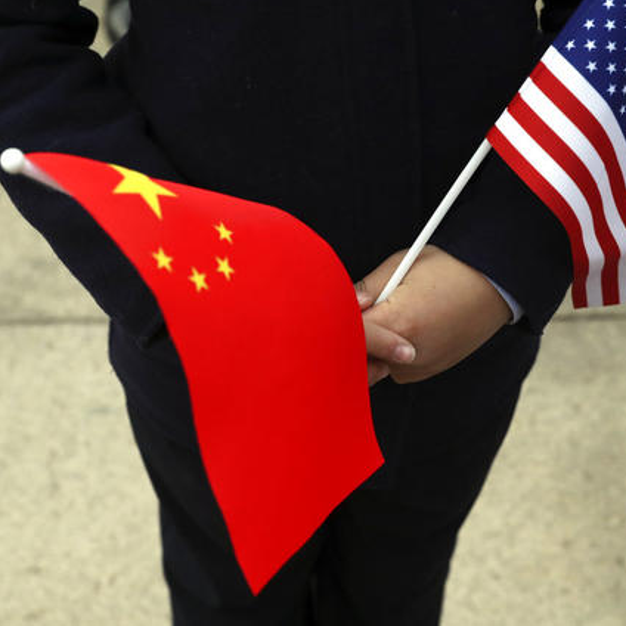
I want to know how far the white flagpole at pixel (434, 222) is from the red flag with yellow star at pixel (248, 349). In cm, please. 13.8 centimeters
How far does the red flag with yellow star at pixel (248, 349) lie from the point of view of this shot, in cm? 82.7 centimeters
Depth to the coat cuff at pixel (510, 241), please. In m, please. 0.928 meters
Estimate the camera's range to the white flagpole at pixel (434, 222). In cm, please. 90.9 centimeters
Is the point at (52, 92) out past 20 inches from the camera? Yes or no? Yes
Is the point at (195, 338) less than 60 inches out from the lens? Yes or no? Yes
